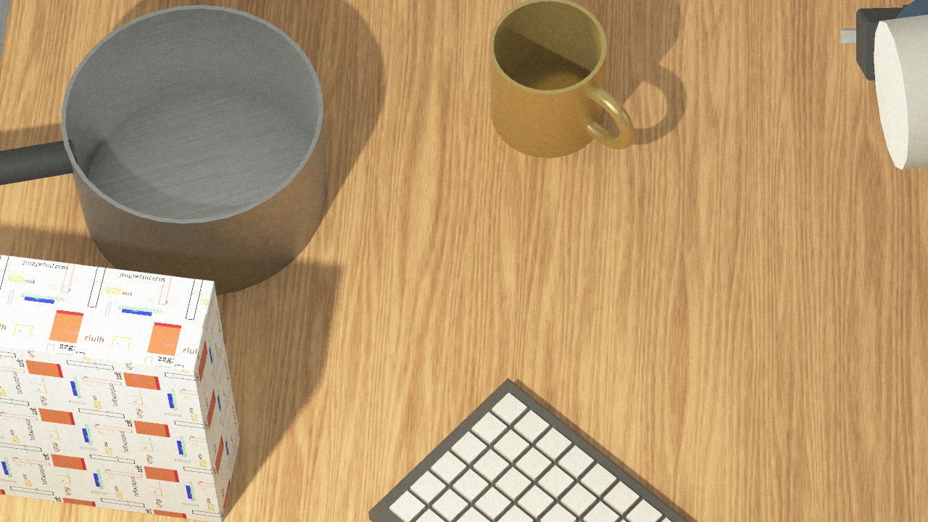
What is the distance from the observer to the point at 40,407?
6.572 ft

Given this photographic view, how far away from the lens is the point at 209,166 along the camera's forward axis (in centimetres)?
223.7

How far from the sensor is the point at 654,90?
2.266 m

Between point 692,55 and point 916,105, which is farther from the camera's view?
point 692,55

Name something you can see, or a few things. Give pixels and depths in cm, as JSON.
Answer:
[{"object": "pot", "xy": [192, 146], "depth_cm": 224.5}]

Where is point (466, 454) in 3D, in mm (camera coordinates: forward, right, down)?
(2105, 2, 122)

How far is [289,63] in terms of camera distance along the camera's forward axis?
7.214ft

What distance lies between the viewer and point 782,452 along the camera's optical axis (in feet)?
6.955

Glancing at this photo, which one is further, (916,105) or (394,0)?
(394,0)

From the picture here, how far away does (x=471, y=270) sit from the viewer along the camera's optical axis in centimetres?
219.5

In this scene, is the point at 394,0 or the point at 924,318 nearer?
the point at 924,318

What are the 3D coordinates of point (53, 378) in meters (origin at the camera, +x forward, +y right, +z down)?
(1.969, -0.243, 0.069)

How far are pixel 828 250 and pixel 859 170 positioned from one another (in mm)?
67

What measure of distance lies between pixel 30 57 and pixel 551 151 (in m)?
0.368

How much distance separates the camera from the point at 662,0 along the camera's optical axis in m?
2.305

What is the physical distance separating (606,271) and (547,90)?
12.6 cm

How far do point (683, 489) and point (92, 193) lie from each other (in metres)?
0.421

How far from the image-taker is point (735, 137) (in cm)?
224.5
